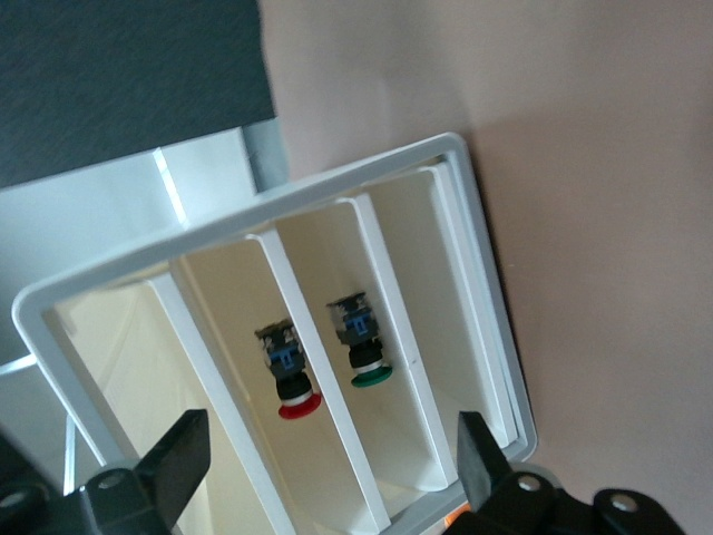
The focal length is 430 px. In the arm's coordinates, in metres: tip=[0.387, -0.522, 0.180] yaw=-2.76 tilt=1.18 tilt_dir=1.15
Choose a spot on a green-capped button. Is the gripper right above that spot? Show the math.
Green-capped button: at (363, 349)
Going straight down, the gripper lands at: (640, 260)
Gap right in the image ≈ -0.120 m
Gap up in the image ≈ -0.151 m
Image right, in the arm's axes = (cos(yaw), sin(yaw)) = (cos(-2.76), sin(-2.76)) = (-0.928, -0.372)
Image up, in the arm's axes = (-sin(yaw), cos(yaw)) = (0.372, -0.928)
Move = gap right × image right + gap up × image up = -0.120 × (-0.928, -0.372) + (-0.151) × (0.372, -0.928) = (0.055, 0.185) m
New position = tip + move = (0.387, -0.522) + (0.055, 0.185) = (0.442, -0.337) m
Length of the move = √(0.055² + 0.185²) = 0.193 m
Lined up (within 0.02 m)? 0.193 ≥ 0.02, so no
